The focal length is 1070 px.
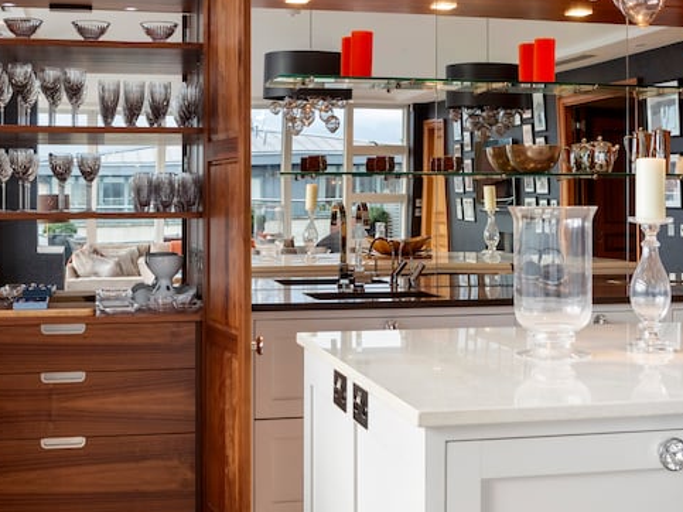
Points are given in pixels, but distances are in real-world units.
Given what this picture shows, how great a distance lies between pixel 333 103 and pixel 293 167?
0.32 meters

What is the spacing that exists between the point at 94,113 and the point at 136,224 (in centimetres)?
46

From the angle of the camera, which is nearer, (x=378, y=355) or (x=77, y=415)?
(x=378, y=355)

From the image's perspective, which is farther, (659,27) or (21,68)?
(659,27)

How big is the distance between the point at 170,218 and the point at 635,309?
6.79ft

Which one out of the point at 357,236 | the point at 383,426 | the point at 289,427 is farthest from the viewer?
the point at 357,236

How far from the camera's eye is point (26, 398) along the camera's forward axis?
386 cm

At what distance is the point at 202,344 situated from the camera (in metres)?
3.97

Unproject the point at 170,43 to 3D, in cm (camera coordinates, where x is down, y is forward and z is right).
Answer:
(-79, 397, -64)

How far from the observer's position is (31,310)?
3933 mm

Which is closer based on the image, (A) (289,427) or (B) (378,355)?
(B) (378,355)

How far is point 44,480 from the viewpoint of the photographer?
3874mm

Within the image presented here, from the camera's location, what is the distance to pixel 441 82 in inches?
175

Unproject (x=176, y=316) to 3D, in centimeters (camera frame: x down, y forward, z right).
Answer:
(22, 394, -60)

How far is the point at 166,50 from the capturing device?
4031 millimetres

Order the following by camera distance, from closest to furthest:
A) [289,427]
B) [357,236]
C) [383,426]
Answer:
[383,426] < [289,427] < [357,236]

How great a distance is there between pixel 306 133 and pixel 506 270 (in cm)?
115

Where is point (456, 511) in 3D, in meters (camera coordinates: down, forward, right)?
(0.46, 1.92, 0.20)

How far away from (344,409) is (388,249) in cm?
217

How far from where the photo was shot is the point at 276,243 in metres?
4.46

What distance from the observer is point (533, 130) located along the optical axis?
453 cm

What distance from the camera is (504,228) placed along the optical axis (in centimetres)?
472

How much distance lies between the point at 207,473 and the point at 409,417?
2.19 m
